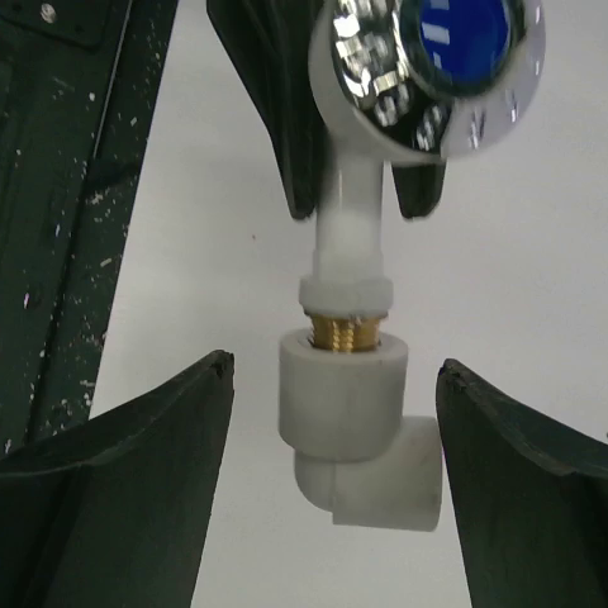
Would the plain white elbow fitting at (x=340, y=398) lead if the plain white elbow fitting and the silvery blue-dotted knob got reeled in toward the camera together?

no

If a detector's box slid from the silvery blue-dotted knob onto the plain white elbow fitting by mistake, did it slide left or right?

left

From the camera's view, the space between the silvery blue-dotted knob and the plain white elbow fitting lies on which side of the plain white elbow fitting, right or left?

right

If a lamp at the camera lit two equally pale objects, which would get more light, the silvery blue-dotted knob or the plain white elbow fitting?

the silvery blue-dotted knob

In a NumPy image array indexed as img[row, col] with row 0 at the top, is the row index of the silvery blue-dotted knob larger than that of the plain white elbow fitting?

no

